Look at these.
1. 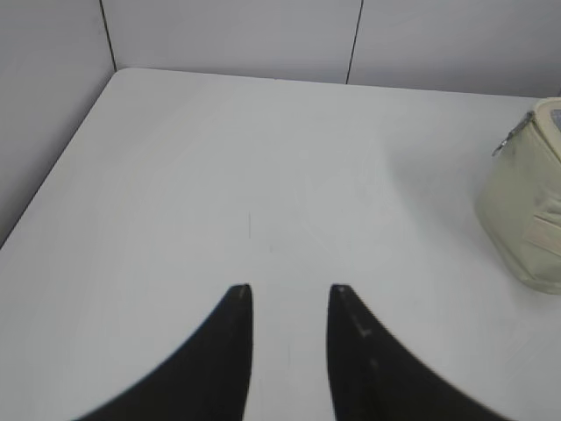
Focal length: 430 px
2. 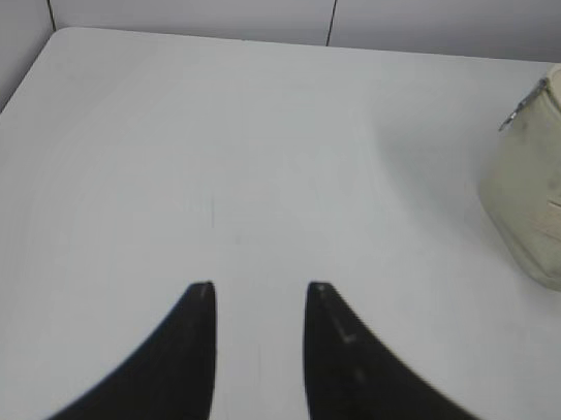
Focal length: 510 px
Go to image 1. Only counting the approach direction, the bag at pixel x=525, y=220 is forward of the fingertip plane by 10.7 inches.
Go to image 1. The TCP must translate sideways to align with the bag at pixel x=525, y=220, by 8.8 inches right.
